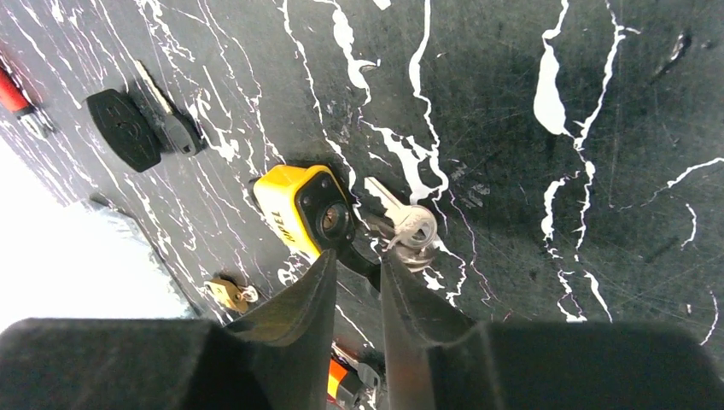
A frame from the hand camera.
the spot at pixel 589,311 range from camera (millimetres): 147
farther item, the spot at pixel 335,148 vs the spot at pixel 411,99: spot at pixel 335,148
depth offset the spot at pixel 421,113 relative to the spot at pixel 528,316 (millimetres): -30
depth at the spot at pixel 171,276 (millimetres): 471
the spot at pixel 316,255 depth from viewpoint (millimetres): 182
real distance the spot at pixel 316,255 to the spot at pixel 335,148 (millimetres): 53
